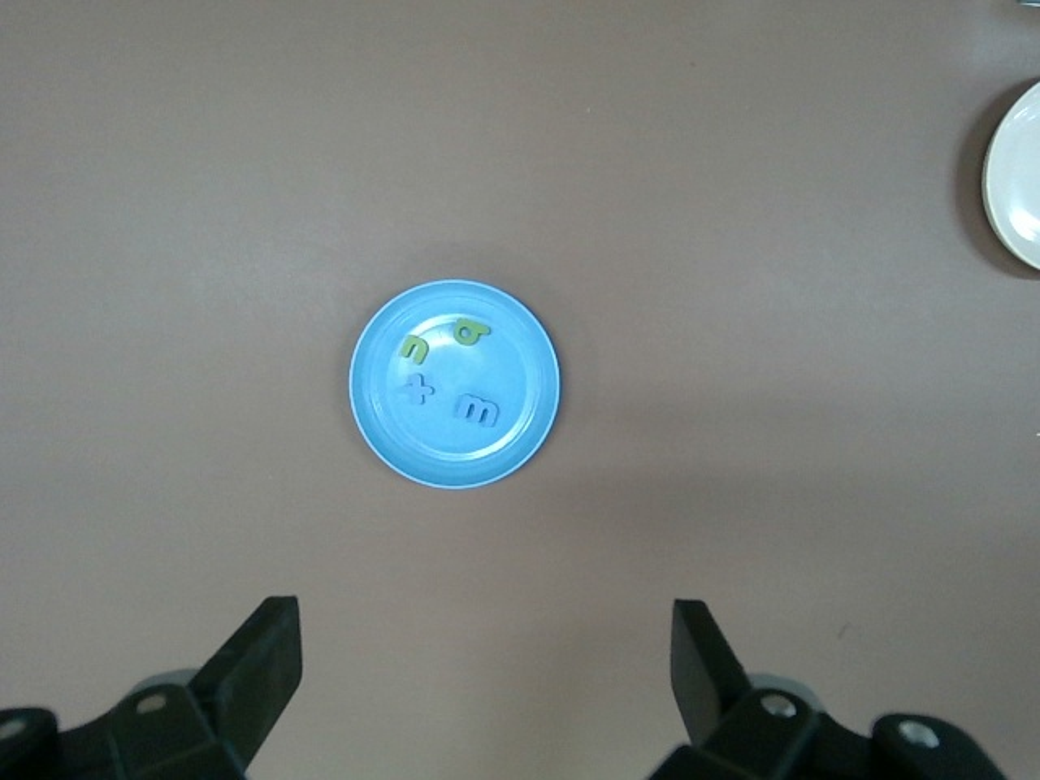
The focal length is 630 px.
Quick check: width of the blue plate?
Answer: 20.0 cm.
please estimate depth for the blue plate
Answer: 61.8 cm.
